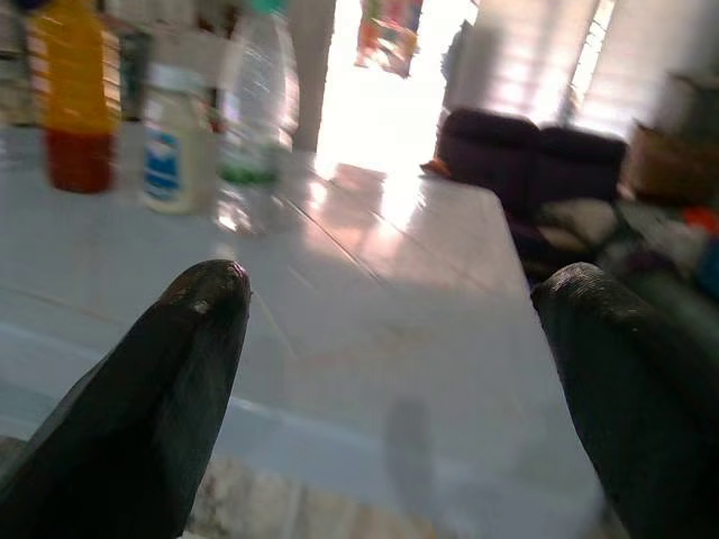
Do you think the spot at pixel (406, 489) or the spot at pixel (200, 210) is closer to the camera?
The spot at pixel (406, 489)
How far does the spot at pixel (475, 341) lie from the point of view of this shot?
32.6cm
What's the as-the-crow-flies distance from the spot at pixel (200, 210) to the spot at pixel (266, 181)?
8.4cm
depth check: the spot at pixel (266, 181) beyond the spot at pixel (284, 303)? Reply YES or NO.
YES
Guess how far the spot at pixel (147, 197) is from the lens.
43.7cm
The spot at pixel (254, 230): less than 100cm from camera? Reply YES or NO.
YES
Length of the straight line joining the spot at pixel (475, 341) and the spot at pixel (406, 489)?
13.1cm
Checking: how far is the spot at pixel (284, 303) from the spot at pixel (254, 230)?
12.8cm
